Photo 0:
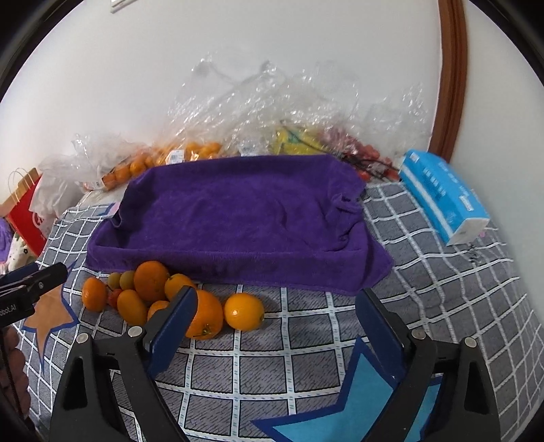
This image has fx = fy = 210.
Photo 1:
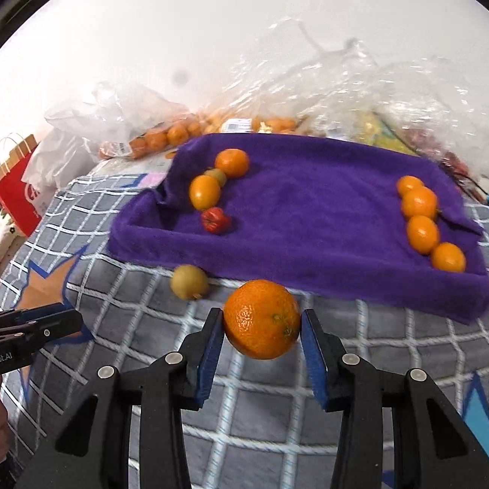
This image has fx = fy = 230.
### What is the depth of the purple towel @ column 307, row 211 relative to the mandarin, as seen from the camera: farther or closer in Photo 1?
Farther

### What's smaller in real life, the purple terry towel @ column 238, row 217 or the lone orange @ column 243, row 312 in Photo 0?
The lone orange

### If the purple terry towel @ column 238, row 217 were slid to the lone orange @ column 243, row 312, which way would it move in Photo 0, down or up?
Down

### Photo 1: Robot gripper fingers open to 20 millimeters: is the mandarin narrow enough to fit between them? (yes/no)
No

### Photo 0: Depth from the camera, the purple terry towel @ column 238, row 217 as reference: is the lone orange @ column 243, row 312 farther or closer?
Closer

